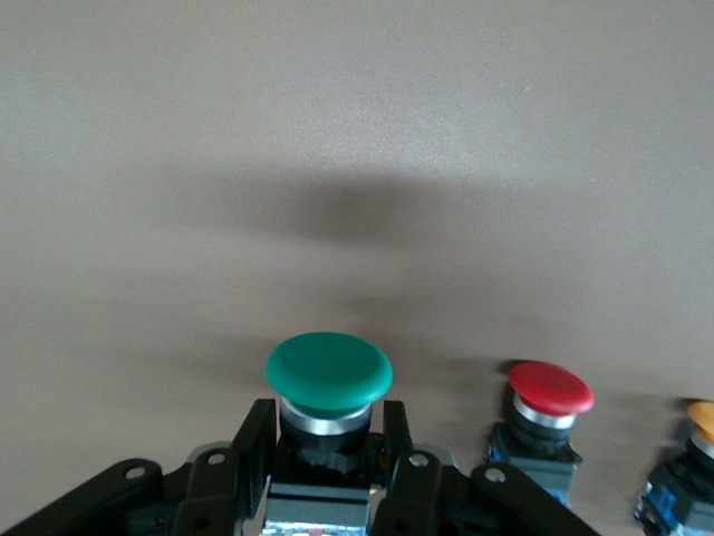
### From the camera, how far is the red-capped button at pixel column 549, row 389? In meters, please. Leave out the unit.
0.203

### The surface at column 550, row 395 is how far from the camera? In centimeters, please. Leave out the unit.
20.0

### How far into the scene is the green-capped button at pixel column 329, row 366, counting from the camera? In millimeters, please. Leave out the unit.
132

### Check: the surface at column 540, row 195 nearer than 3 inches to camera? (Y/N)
N

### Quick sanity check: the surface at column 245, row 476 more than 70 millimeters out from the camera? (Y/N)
Y

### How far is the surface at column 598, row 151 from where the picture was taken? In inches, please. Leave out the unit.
7.9

